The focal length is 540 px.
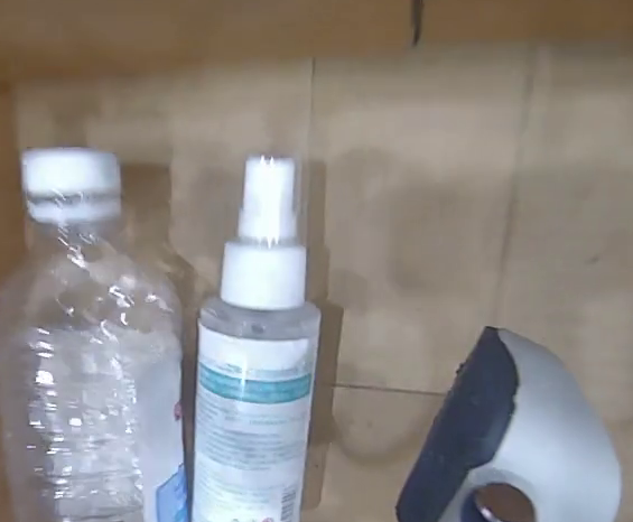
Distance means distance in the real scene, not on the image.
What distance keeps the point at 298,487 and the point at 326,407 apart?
0.104ft

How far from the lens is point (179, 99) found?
18.5 centimetres

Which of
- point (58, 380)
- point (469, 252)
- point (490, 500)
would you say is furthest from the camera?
point (469, 252)

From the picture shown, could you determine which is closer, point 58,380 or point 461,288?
point 58,380

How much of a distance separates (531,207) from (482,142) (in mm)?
24

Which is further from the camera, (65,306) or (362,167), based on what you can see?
(362,167)

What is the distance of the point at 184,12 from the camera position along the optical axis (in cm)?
12.7

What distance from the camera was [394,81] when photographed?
175mm

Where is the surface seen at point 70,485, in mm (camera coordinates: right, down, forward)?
(-83, 75, 159)

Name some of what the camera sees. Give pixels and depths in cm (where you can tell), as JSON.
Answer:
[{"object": "small spray bottle", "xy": [250, 429], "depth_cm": 15.9}, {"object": "clear plastic bottle", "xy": [90, 429]}]

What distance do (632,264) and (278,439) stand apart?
0.380ft

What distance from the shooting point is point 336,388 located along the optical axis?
0.194 metres

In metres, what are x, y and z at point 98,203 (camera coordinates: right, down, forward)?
(-0.070, -0.018, 0.164)

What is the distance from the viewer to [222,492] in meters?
0.163

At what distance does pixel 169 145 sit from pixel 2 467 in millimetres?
140

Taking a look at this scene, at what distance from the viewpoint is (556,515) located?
0.082m

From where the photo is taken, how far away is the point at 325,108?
179 millimetres

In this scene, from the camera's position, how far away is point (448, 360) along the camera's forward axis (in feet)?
0.610
